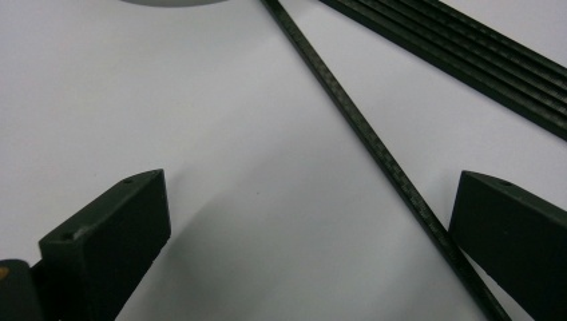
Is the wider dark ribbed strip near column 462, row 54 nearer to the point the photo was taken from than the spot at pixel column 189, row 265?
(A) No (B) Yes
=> (A)
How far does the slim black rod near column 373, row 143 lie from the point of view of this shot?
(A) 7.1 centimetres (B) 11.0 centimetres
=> (B)
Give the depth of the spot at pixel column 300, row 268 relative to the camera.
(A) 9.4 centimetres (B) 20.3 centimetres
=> (A)
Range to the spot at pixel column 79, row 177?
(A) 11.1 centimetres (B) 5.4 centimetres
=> (A)
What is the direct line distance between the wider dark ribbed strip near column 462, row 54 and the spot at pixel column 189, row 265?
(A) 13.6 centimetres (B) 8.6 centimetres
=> (A)
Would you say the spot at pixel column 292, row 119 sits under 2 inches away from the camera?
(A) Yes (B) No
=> (B)
